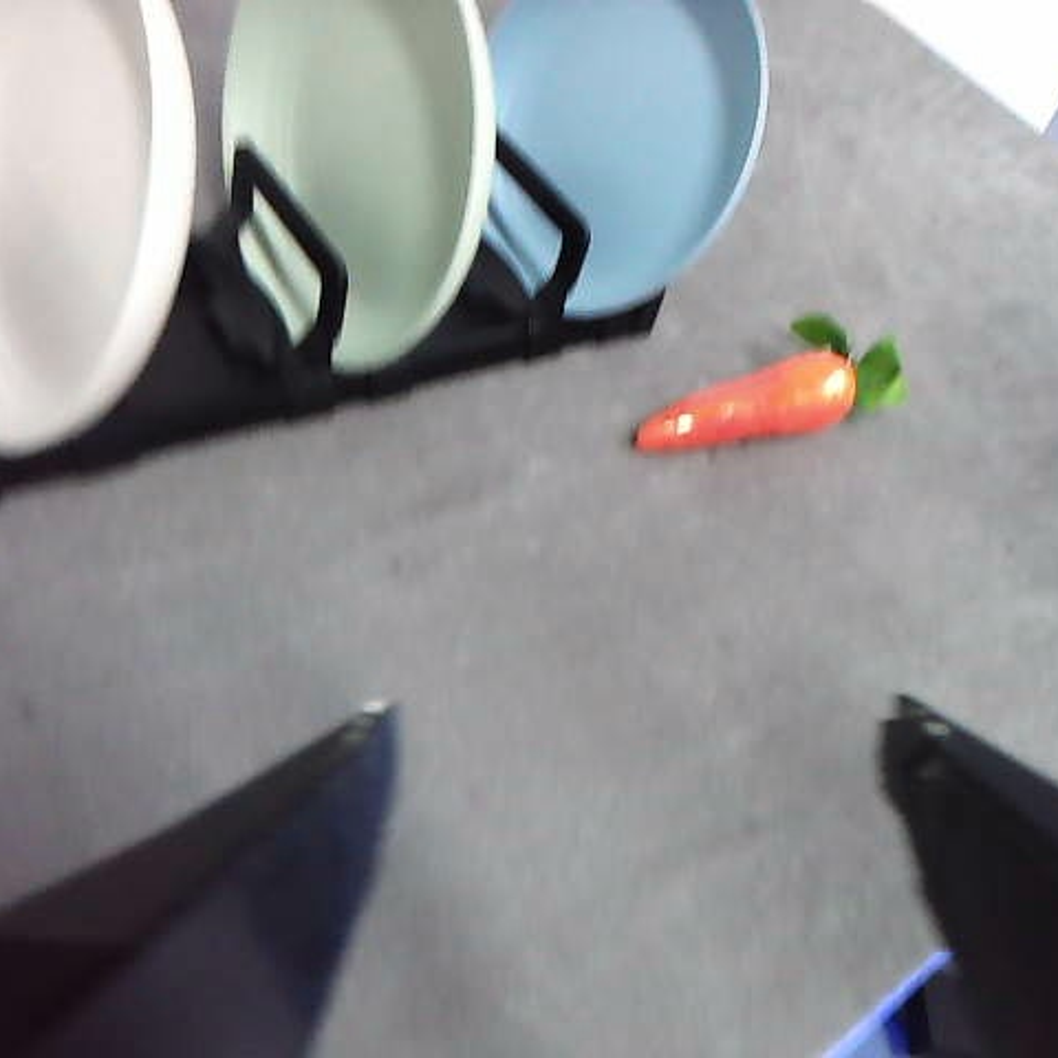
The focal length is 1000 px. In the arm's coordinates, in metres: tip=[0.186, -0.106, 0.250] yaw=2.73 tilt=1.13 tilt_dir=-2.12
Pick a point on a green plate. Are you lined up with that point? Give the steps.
Green plate: pixel (360, 175)
Where the gripper would land, going straight down: below the picture
Gap right in the picture ≈ -0.096 m
Gap up in the picture ≈ 0.401 m
Picture right, in the arm's axes = (cos(yaw), sin(yaw)) = (cos(2.73), sin(2.73)) = (-0.916, 0.400)
Picture up, in the arm's axes = (-sin(yaw), cos(yaw)) = (-0.400, -0.916)
Move = gap right × picture right + gap up × picture up = -0.096 × (-0.916, 0.400) + 0.401 × (-0.400, -0.916) = (-0.072, -0.406) m
New position = tip + move = (0.186, -0.106) + (-0.072, -0.406) = (0.114, -0.512) m
Length of the move = √((-0.072)² + (-0.406)²) = 0.412 m
Lined up (within 0.02 m)? 0.412 ≥ 0.02, so no
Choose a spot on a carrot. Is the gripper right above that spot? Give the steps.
Carrot: pixel (761, 402)
Where the gripper would land, going straight down: below the picture
Gap right in the picture ≈ 0.129 m
Gap up in the picture ≈ 0.364 m
Picture right, in the arm's axes = (cos(yaw), sin(yaw)) = (cos(2.73), sin(2.73)) = (-0.916, 0.400)
Picture up, in the arm's axes = (-sin(yaw), cos(yaw)) = (-0.400, -0.916)
Move = gap right × picture right + gap up × picture up = 0.129 × (-0.916, 0.400) + 0.364 × (-0.400, -0.916) = (-0.264, -0.282) m
New position = tip + move = (0.186, -0.106) + (-0.264, -0.282) = (-0.078, -0.388) m
Length of the move = √((-0.264)² + (-0.282)²) = 0.386 m
Lined up (within 0.02 m)? 0.386 ≥ 0.02, so no
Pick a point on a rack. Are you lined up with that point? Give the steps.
Rack: pixel (278, 331)
Where the gripper would land, going straight down: below the picture
Gap right in the picture ≈ -0.121 m
Gap up in the picture ≈ 0.345 m
Picture right, in the arm's axes = (cos(yaw), sin(yaw)) = (cos(2.73), sin(2.73)) = (-0.916, 0.400)
Picture up, in the arm's axes = (-sin(yaw), cos(yaw)) = (-0.400, -0.916)
Move = gap right × picture right + gap up × picture up = -0.121 × (-0.916, 0.400) + 0.345 × (-0.400, -0.916) = (-0.027, -0.364) m
New position = tip + move = (0.186, -0.106) + (-0.027, -0.364) = (0.159, -0.470) m
Length of the move = √((-0.027)² + (-0.364)²) = 0.365 m
Lined up (within 0.02 m)? 0.365 ≥ 0.02, so no
